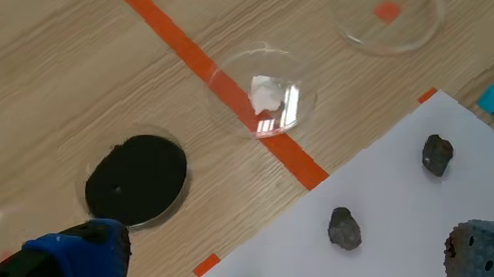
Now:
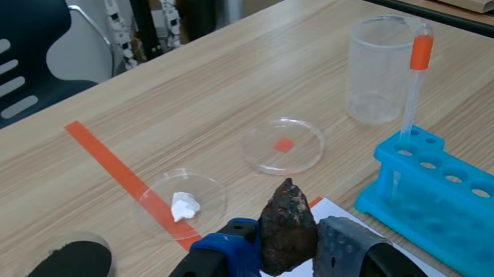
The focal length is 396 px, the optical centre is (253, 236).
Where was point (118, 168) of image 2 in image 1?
[178, 37]
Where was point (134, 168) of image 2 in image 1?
[198, 38]
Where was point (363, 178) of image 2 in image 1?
[491, 63]
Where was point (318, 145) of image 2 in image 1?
[433, 12]
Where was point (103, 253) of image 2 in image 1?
[174, 152]
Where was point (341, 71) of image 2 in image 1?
out of view
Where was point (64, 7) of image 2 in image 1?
out of view
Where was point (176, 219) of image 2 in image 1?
[257, 111]
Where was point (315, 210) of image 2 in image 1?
[428, 106]
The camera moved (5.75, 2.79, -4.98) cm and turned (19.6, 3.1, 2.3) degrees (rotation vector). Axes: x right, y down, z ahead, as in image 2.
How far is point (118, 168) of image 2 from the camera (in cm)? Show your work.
Same point in image 1: (178, 37)
Lens distortion: small
With the camera's turn undone = (178, 37) rotated by (-19.6, -3.1, -2.3) degrees = (159, 189)
Shift in x = 159 - 118 = 41 px
Pixels from centre = 159 - 253 = -94 px
Depth = (focal length * move right - pixels from centre * move ahead) / shift = (396 * 5.75 - (-94) * (-4.98)) / 41 = (2277 - 468.12) / 41 = 1808.88 / 41 = 44.1 cm
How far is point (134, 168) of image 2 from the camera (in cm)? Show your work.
Same point in image 1: (198, 38)
Lens distortion: small
With the camera's turn undone = (198, 38) rotated by (-19.6, -3.1, -2.3) degrees = (178, 189)
Shift in x = 178 - 134 = 44 px
Pixels from centre = 178 - 253 = -75 px
Depth = (focal length * move right - pixels from centre * move ahead) / shift = (396 * 5.75 - (-75) * (-4.98)) / 44 = (2277 - 373.5) / 44 = 1903.5 / 44 = 43.3 cm
